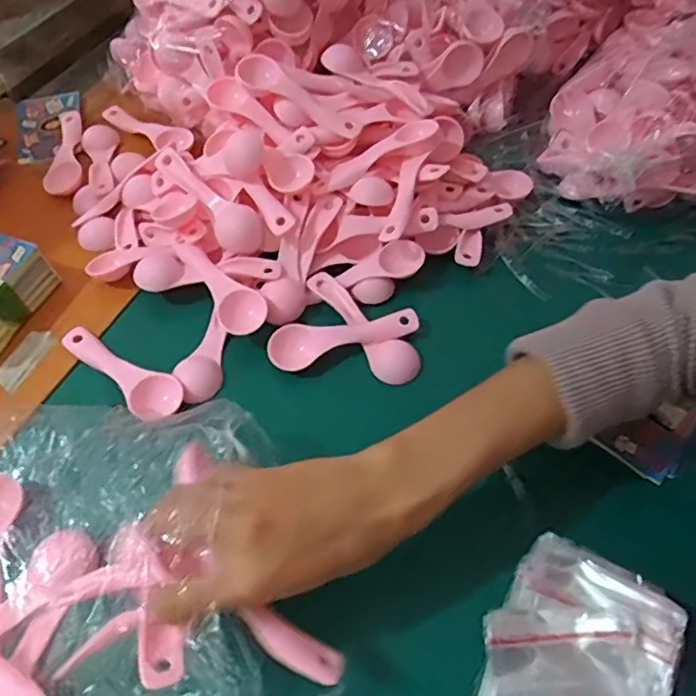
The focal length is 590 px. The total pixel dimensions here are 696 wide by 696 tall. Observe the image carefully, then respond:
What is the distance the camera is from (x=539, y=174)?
21.13 inches

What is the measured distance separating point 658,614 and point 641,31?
0.45m

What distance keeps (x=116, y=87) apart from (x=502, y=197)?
0.40 metres

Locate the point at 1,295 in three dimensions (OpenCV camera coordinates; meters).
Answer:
(-0.251, -0.038, 0.427)

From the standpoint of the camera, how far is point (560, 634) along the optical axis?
320 millimetres

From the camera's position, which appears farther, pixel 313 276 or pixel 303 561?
pixel 313 276

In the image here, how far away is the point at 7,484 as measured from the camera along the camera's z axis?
0.37 m

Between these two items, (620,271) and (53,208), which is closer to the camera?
(620,271)

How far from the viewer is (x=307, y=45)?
0.51m

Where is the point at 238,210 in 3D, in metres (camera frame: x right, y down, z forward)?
(-0.085, -0.107, 0.456)

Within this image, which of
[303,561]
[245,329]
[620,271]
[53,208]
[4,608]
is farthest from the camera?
[53,208]

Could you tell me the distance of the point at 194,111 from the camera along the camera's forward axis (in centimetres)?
53.7

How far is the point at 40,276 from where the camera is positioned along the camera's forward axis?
45.7 centimetres

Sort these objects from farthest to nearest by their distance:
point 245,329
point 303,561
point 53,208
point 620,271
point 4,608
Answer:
point 53,208 > point 620,271 > point 245,329 > point 4,608 > point 303,561

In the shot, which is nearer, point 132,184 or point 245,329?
point 245,329

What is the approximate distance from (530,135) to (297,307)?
0.908 ft

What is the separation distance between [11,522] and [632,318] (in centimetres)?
38.0

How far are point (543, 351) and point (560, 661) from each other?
163mm

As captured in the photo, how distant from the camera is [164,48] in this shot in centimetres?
51.2

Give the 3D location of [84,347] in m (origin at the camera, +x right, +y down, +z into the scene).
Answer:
(-0.196, -0.001, 0.439)

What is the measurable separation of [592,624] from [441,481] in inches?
4.66

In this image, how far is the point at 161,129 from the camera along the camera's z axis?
56.6 centimetres

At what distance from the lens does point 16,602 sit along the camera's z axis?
333mm
